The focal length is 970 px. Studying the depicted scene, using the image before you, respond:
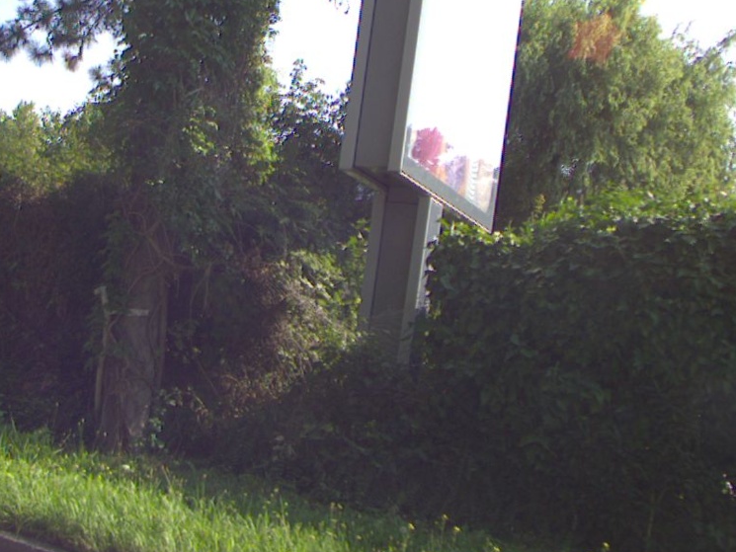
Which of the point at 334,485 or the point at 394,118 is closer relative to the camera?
the point at 334,485

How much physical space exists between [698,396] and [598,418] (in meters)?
0.67

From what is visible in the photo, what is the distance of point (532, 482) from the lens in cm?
744

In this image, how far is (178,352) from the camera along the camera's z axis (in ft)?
33.7

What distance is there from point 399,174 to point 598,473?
3007 millimetres

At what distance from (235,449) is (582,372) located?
9.49 ft

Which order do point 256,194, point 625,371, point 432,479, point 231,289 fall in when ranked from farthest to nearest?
point 256,194, point 231,289, point 432,479, point 625,371

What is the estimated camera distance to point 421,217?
9499 millimetres

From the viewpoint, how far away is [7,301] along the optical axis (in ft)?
32.4

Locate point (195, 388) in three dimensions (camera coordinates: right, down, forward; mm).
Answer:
(-1559, 983, 8730)

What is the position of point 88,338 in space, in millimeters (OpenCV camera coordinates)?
(-2728, 581, 9245)

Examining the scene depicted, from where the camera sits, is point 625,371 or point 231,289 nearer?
point 625,371

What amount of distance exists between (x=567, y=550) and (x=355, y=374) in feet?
7.21

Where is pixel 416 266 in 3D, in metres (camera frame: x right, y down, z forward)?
(0.42, -0.09, 9.46)

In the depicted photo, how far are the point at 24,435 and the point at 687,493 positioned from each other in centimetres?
490

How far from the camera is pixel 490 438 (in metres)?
7.70

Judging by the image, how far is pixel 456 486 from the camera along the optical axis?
762 cm

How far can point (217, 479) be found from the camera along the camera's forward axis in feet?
25.4

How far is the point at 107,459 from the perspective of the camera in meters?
7.87

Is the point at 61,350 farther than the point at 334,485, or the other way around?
the point at 61,350

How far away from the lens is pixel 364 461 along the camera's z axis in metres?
7.90

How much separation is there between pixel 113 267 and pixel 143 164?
3.51 ft

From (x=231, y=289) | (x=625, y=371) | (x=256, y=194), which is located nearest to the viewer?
(x=625, y=371)
